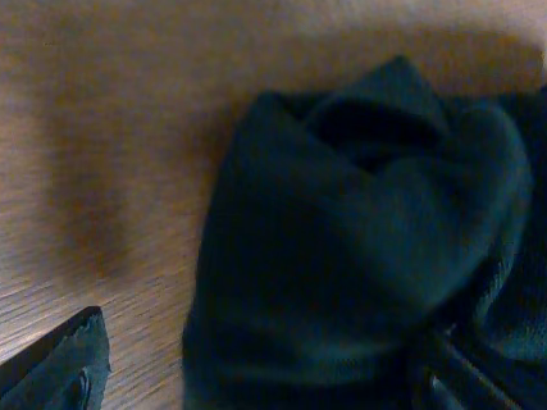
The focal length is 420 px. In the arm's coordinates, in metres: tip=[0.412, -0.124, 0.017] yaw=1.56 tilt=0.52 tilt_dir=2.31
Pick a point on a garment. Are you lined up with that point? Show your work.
Garment: pixel (418, 209)
Spot straight below the gripper: (250, 322)
Error right in the picture ~ 0.033 m
Error up in the picture ~ 0.027 m
Picture right, in the arm's axes = (cos(yaw), sin(yaw)) = (cos(1.56), sin(1.56)) = (0.011, 1.000)
Picture up, in the arm's axes = (-sin(yaw), cos(yaw)) = (-1.000, 0.011)
Move = error right * picture right + error up * picture up = 0.033 * (0.011, 1.000) + 0.027 * (-1.000, 0.011) = (-0.027, 0.033) m
Target = tip + move = (0.412, -0.124) + (-0.027, 0.033) = (0.385, -0.091) m
Length of the move = sqrt((-0.027)**2 + 0.033**2) = 0.043 m
Lined up (within 0.02 m)? 0.043 >= 0.02, so no
